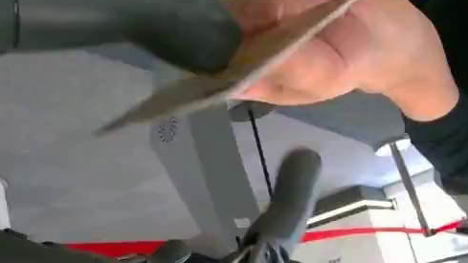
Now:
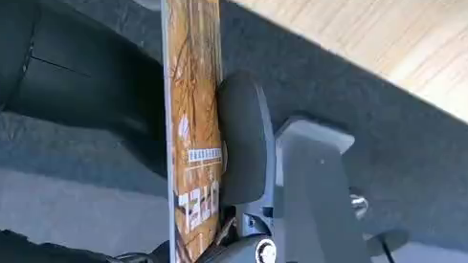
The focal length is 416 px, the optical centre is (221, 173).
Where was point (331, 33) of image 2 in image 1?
out of view
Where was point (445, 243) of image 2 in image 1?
[301, 116]
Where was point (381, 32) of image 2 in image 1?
out of view
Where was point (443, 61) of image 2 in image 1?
out of view
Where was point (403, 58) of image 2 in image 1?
out of view
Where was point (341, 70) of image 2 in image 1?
out of view
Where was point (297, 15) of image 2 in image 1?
out of view
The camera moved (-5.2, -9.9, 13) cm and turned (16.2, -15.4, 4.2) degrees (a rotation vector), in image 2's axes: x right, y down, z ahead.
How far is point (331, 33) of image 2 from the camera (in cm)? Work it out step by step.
Same point in image 1: out of view, so can't triangulate
Estimated depth ~ 19.4 cm
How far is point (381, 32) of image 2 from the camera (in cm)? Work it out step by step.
Same point in image 1: out of view, so can't triangulate
Estimated depth ~ 19.8 cm
